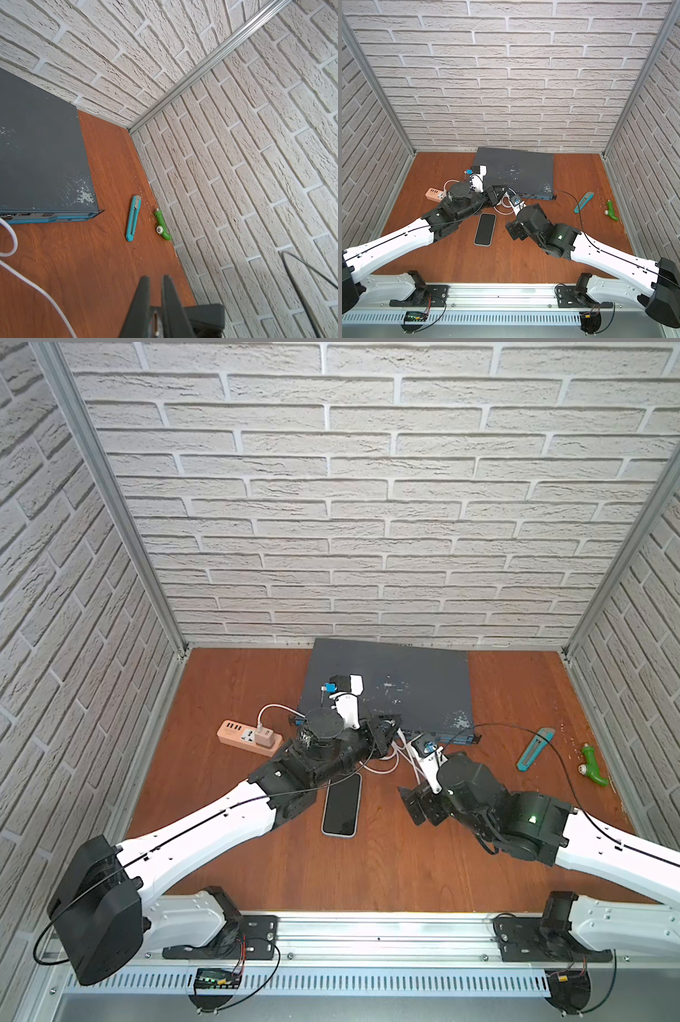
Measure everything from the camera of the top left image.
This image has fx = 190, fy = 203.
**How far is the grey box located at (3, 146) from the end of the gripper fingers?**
I'd put it at 345 mm.

